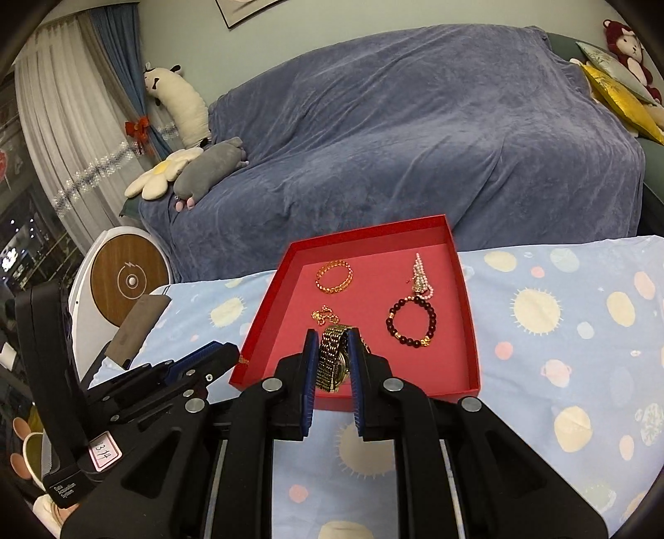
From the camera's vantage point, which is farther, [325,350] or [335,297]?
[335,297]

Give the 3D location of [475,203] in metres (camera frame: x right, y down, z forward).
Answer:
(0.411, -0.189, 0.634)

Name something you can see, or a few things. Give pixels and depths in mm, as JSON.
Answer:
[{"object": "shallow red tray", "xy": [450, 304], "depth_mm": 271}, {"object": "gold watch", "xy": [332, 365], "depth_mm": 116}]

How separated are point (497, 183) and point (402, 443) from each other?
0.756m

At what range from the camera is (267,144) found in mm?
1185

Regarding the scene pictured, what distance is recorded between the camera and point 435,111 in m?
0.808

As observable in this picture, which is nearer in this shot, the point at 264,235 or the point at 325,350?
the point at 325,350

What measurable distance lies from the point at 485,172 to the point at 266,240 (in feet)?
2.534

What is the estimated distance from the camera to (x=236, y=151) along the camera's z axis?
3.816 feet

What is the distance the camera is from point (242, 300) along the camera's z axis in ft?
1.338

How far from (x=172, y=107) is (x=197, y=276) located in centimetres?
128.5

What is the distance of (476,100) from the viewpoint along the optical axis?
0.735 m

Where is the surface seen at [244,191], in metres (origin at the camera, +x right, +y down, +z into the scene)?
(-0.336, -0.297, 0.905)

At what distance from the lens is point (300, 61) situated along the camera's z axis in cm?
102.6

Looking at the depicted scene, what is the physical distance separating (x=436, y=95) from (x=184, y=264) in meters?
1.391

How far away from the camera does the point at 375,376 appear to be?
0.081 metres

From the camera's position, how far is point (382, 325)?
289 millimetres

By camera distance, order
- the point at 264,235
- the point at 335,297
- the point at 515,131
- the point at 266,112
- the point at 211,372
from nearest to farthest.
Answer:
1. the point at 211,372
2. the point at 335,297
3. the point at 515,131
4. the point at 264,235
5. the point at 266,112
